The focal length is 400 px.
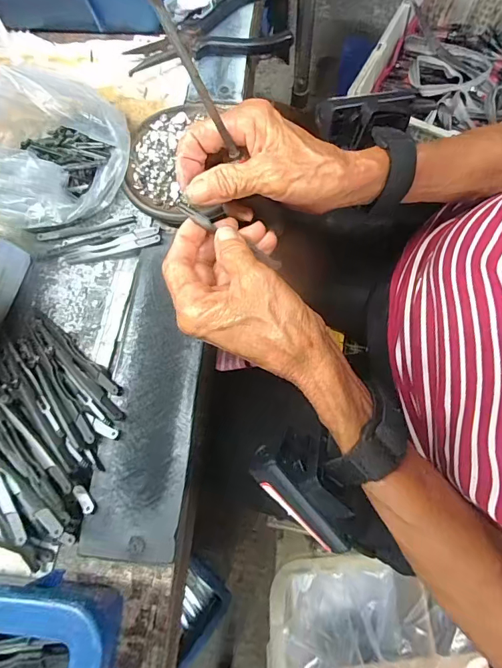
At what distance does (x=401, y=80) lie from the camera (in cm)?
90.4

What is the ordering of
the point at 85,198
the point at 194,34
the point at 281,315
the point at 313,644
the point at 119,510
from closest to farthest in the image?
the point at 281,315
the point at 119,510
the point at 85,198
the point at 194,34
the point at 313,644

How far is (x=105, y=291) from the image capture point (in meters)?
0.314

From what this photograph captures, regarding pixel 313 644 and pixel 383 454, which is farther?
pixel 313 644

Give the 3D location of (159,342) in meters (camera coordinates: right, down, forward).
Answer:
(-0.065, 0.002, 0.292)

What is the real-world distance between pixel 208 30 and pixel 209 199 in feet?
0.777

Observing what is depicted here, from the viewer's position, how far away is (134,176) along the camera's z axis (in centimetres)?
32.2

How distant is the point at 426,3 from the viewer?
90.4 centimetres

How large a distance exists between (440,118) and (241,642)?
1.133 metres

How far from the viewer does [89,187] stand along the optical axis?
0.311 metres

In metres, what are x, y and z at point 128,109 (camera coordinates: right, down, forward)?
(-0.115, -0.212, 0.352)

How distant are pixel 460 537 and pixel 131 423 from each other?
0.205m

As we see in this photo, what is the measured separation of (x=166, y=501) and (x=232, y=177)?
203mm

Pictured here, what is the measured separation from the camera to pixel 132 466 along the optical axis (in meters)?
0.277

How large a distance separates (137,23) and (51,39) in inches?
3.54

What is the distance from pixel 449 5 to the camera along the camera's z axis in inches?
34.75

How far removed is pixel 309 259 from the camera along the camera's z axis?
418mm

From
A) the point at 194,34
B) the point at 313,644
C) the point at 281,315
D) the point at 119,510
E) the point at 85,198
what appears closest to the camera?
the point at 281,315

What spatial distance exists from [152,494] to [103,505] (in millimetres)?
30

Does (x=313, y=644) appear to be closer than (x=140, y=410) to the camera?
No

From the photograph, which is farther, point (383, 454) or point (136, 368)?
point (136, 368)

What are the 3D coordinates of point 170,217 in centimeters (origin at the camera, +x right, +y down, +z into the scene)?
(-6.4, -9.5, 31.2)

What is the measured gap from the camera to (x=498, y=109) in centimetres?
82.5
